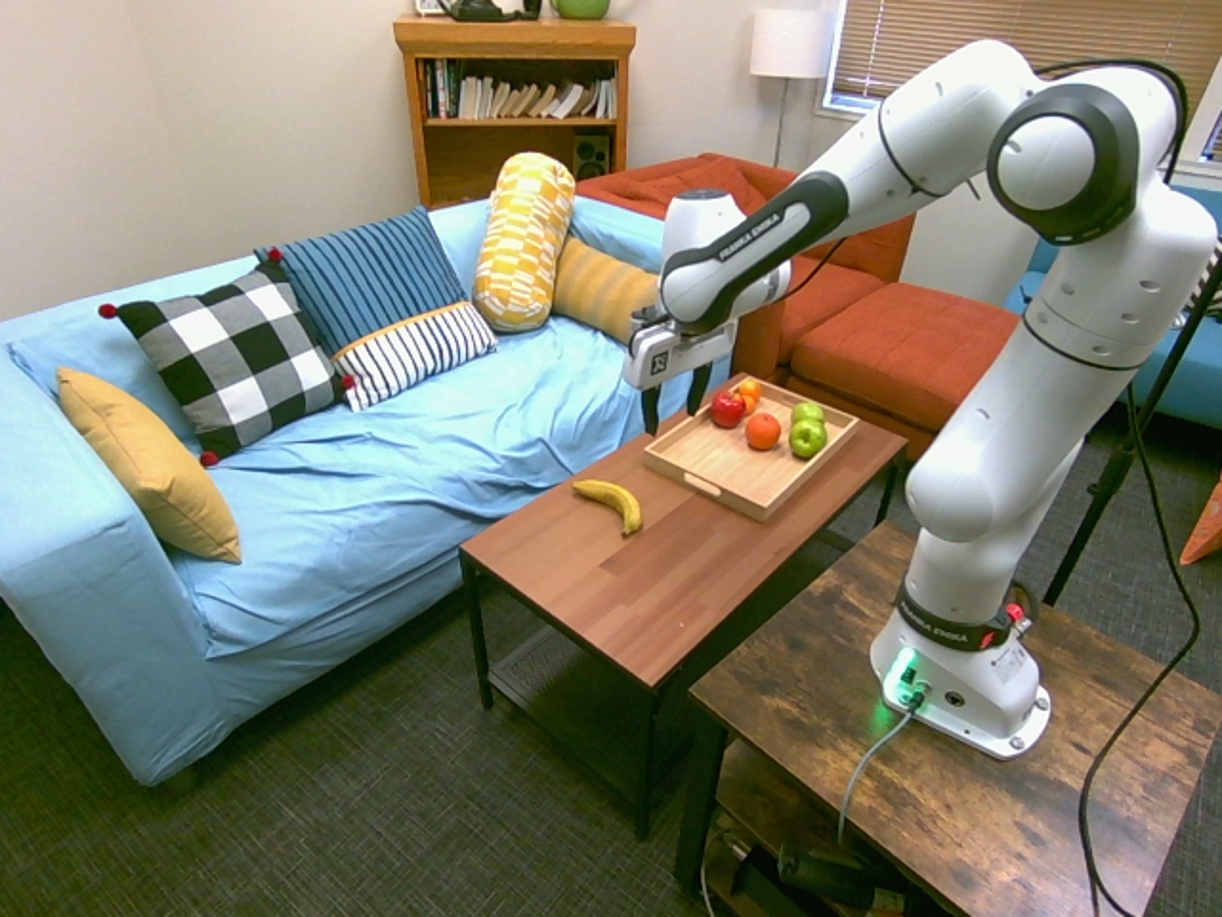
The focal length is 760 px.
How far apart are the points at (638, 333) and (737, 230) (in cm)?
23.1
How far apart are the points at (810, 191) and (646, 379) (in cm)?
36.0
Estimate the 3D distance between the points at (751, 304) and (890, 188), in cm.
22.4
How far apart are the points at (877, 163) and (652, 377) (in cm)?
41.4
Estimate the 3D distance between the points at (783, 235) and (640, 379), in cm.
30.9
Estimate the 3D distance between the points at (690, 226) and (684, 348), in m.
0.18
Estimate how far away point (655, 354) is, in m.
1.04
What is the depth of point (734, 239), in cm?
82.3
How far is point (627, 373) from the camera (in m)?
1.05
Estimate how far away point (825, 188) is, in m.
0.75
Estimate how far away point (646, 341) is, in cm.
101.3
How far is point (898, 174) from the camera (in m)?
0.73
